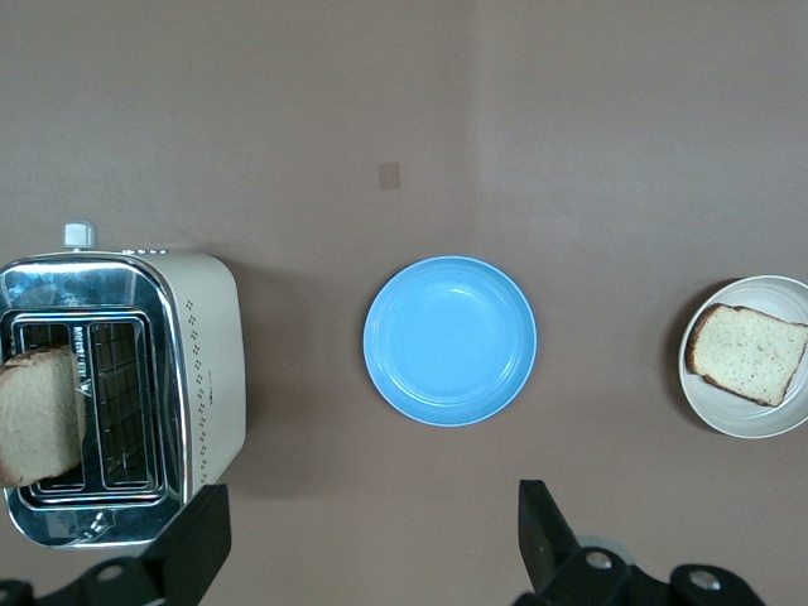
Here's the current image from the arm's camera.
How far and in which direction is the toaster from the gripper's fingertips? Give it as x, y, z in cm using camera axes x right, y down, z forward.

(-19.8, -5.2, 22.5)

